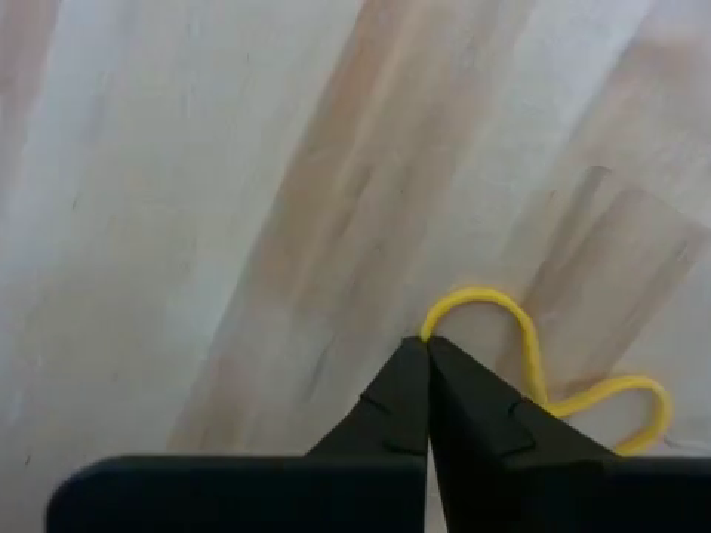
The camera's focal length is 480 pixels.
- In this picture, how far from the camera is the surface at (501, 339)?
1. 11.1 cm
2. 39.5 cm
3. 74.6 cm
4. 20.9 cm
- 1
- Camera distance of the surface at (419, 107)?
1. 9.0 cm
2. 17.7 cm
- 1
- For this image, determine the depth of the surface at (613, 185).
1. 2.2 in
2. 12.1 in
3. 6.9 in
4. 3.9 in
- 4
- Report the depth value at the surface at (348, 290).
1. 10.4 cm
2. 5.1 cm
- 1
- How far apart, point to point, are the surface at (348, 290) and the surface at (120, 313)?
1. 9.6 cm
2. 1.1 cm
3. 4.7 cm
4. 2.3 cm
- 3
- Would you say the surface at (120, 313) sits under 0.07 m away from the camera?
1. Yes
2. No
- 2
